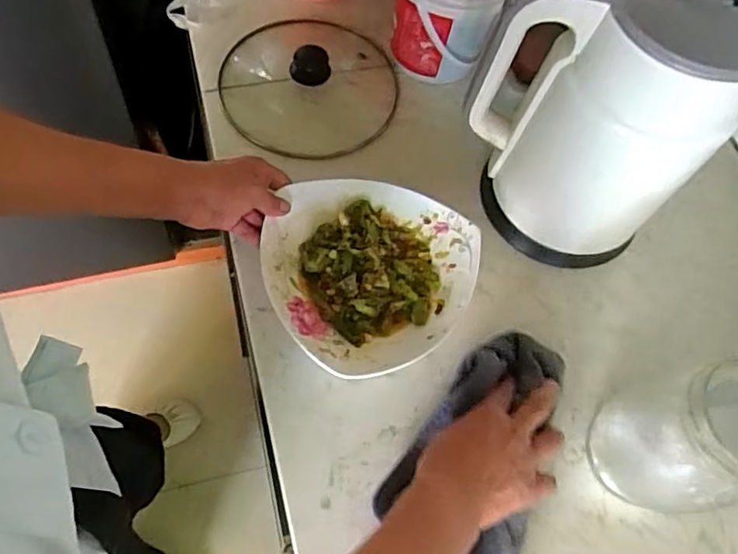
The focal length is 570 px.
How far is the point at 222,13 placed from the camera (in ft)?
2.258

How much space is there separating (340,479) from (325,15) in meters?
0.544

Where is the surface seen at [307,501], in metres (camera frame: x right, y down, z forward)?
(-0.051, 0.185, 0.464)

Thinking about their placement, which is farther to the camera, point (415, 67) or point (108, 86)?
point (108, 86)

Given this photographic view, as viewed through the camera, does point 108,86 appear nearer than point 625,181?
No

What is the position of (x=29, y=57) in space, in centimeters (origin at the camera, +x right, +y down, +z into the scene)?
(-50.1, -32.4, 81.4)

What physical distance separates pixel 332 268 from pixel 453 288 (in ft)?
0.367

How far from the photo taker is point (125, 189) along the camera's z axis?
432mm

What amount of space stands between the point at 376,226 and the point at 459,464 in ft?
0.792

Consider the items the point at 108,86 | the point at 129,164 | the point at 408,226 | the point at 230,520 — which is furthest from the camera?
the point at 230,520

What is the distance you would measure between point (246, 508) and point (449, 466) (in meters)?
0.863

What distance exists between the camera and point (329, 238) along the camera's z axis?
539 millimetres

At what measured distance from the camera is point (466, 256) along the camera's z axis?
54.8 centimetres

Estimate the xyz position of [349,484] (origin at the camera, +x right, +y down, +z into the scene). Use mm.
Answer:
(-17, 173, 473)

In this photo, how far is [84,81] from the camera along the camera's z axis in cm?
85.4

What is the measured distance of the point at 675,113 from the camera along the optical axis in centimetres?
43.8

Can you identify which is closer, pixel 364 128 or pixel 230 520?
pixel 364 128

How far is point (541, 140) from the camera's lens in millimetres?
532

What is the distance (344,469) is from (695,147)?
37.0 centimetres

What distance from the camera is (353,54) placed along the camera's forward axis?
26.21 inches

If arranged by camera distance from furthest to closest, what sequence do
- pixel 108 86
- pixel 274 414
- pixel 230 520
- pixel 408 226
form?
pixel 230 520
pixel 108 86
pixel 408 226
pixel 274 414

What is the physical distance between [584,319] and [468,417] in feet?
0.638

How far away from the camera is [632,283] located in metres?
0.601
